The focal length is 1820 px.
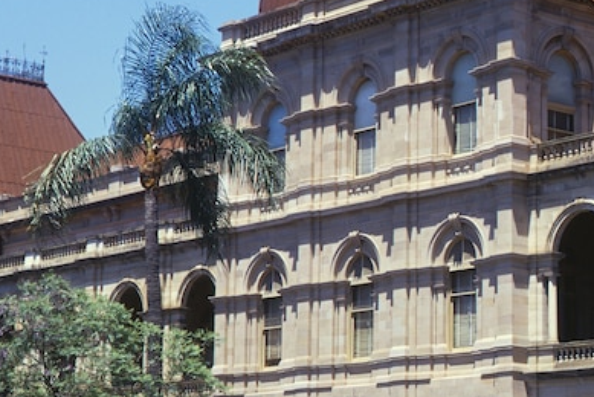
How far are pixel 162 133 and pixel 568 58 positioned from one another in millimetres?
10693

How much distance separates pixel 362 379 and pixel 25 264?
679 inches

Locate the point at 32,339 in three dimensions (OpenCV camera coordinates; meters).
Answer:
(-5.76, 3.08, 39.78)

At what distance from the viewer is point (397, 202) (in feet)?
151

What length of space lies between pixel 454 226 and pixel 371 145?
4.29m

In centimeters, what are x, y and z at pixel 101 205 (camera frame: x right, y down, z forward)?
(-688, 24, 6414)

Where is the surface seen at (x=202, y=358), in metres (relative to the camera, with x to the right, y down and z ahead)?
(-2.57, 4.32, 49.49)

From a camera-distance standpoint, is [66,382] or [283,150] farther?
[283,150]

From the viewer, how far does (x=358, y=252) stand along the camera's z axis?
47.6 meters

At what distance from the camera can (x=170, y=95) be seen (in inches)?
1658

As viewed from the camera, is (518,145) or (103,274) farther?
(103,274)

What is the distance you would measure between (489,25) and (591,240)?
5.93 m

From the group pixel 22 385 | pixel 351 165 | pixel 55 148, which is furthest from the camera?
pixel 55 148

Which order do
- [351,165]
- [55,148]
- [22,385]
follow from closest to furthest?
[22,385]
[351,165]
[55,148]

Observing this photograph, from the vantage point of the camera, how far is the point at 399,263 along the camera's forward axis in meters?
45.9

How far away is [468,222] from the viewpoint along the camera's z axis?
146 feet

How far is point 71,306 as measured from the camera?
40.7 m

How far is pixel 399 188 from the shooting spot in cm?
4615

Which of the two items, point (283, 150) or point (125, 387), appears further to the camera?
point (283, 150)

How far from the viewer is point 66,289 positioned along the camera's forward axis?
4096cm

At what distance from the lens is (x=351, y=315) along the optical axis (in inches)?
1875

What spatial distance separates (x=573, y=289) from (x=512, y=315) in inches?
133

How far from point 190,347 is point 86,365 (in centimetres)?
312
